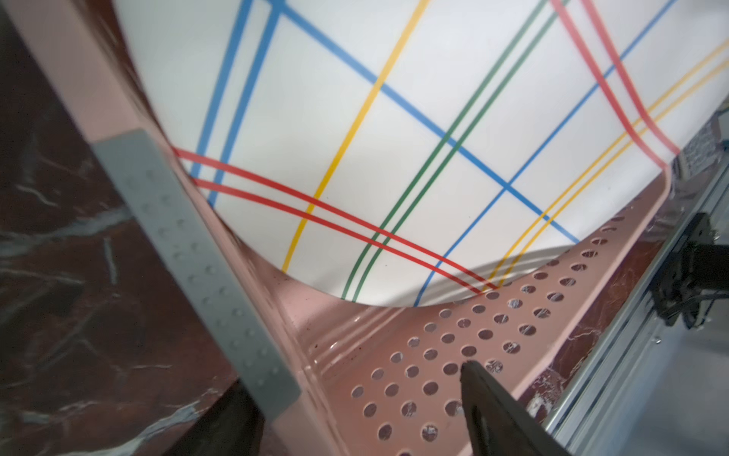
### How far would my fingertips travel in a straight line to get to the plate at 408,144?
The gap is 8.5 cm.

